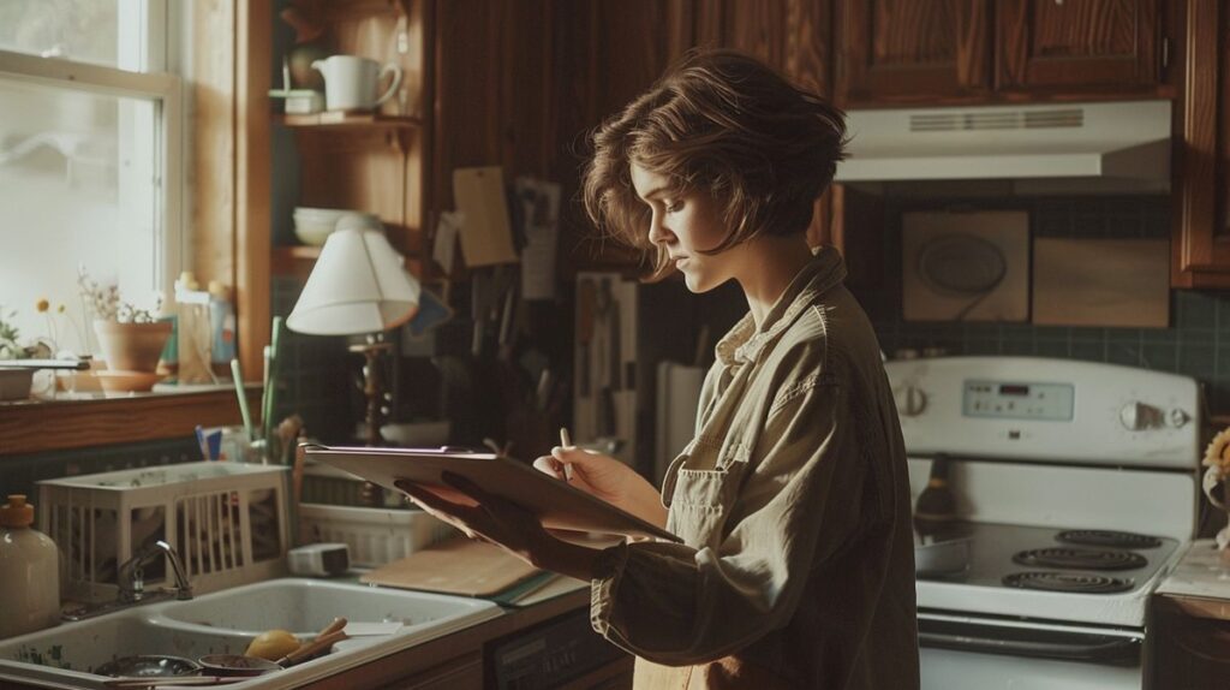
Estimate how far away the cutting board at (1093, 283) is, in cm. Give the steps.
Opposite edges: (1031, 284), (1171, 285)
Real size ≈ 30.8 cm
Apparent size = √((1171 − 1031)² + (285 − 284)²) = 140 px
Focal length ≈ 1450 px
Depth = focal length × real size / apparent size = 1450 × 30.8 / 140 = 319.0 cm
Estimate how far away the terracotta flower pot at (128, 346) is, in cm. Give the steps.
Opposite edges: (94, 327), (172, 327)
Real size ≈ 13.4 cm
Apparent size = 172 − 94 = 78 px
Depth = focal length × real size / apparent size = 1450 × 13.4 / 78 = 249.1 cm
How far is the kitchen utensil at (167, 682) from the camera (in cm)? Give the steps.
Opposite edges: (105, 683), (247, 680)
Real size ≈ 17.4 cm
Apparent size = √((247 − 105)² + (683 − 680)²) = 142 px
Depth = focal length × real size / apparent size = 1450 × 17.4 / 142 = 177.7 cm
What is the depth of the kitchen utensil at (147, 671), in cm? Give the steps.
Opposite edges: (94, 669), (201, 669)
Real size ≈ 14.2 cm
Apparent size = 201 − 94 = 107 px
Depth = focal length × real size / apparent size = 1450 × 14.2 / 107 = 192.4 cm
